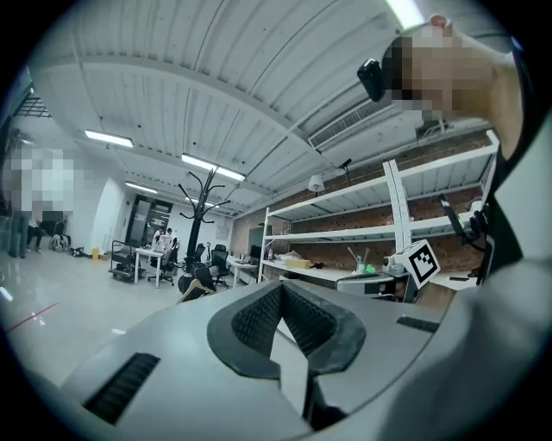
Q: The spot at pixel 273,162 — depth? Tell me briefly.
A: Approximately 250cm.
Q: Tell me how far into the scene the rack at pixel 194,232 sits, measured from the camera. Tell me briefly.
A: Around 76cm.
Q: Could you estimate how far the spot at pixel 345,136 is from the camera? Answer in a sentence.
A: It's about 139cm away.
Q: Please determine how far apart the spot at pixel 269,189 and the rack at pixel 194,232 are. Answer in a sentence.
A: It comes to 312cm.
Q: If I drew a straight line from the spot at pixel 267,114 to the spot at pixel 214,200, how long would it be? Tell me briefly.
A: roughly 407cm
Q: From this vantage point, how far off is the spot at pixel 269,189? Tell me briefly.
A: Maybe 371cm.
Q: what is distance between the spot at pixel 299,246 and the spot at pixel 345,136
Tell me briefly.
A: Best guess: 196cm.
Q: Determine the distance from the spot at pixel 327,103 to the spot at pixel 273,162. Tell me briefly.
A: Just about 148cm.
